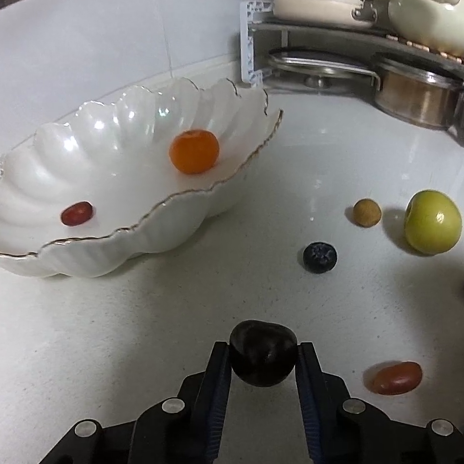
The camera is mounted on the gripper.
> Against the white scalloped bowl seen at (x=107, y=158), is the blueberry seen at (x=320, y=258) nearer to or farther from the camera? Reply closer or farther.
Closer.
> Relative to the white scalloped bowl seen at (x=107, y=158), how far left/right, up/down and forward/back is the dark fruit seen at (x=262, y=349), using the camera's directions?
178 mm right, 161 mm down, 177 mm back.
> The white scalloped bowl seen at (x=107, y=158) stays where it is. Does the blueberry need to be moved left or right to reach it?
Left.
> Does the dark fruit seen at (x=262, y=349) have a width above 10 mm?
Yes.
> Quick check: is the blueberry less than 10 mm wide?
No.
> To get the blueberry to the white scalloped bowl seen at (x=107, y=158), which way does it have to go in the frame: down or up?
Up.
